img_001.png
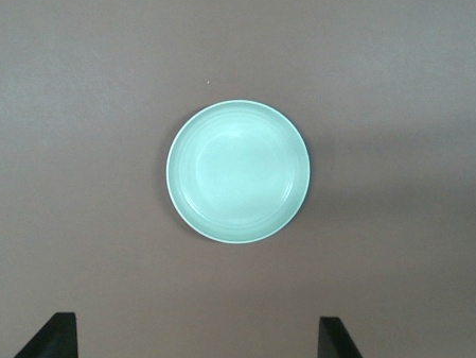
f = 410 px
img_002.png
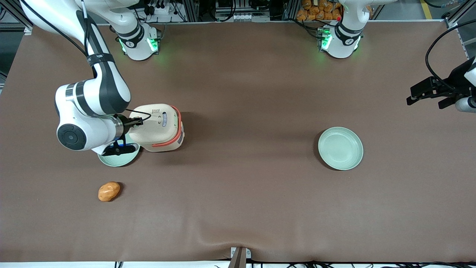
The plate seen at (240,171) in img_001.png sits 53.6 cm from the camera.
